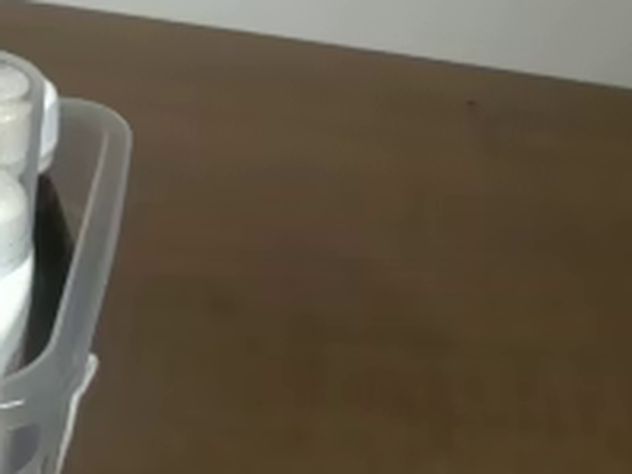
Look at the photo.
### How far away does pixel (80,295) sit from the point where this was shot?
~0.234 metres

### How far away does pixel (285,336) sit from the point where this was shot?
~0.390 metres

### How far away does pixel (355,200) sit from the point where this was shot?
~0.477 metres

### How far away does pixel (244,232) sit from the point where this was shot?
~0.441 metres

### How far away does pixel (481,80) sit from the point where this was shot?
~0.609 metres

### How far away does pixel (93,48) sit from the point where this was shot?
~0.564 metres

